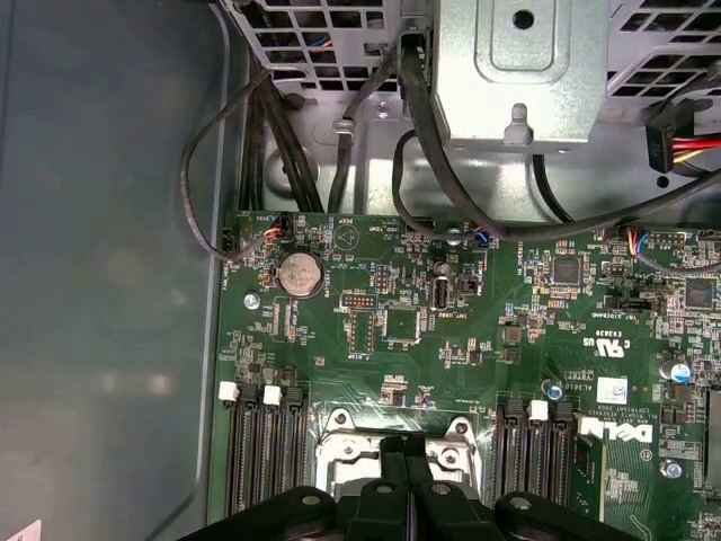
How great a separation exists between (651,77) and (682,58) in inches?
0.58

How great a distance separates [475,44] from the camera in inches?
5.07

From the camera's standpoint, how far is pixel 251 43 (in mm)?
182

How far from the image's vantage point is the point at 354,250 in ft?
0.70

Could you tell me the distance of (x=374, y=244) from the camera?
0.694 ft

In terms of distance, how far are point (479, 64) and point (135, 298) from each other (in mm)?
134

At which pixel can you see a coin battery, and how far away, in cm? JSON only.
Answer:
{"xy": [301, 274], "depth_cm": 20.8}

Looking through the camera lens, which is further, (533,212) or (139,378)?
(533,212)

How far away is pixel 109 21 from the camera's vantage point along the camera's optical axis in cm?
13.2

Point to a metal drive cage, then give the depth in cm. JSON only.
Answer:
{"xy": [519, 67], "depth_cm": 12.8}

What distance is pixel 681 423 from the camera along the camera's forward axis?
0.640ft

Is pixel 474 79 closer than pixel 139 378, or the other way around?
pixel 474 79

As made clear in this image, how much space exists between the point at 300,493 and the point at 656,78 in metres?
0.21

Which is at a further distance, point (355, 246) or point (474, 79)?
point (355, 246)

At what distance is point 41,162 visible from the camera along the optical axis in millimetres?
110

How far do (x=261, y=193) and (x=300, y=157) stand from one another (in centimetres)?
2.8

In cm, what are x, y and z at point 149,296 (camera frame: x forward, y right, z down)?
(16.2, -7.6, 0.7)

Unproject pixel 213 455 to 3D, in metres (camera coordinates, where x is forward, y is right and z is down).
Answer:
(0.213, -0.070, 0.085)

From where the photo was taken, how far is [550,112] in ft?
0.42
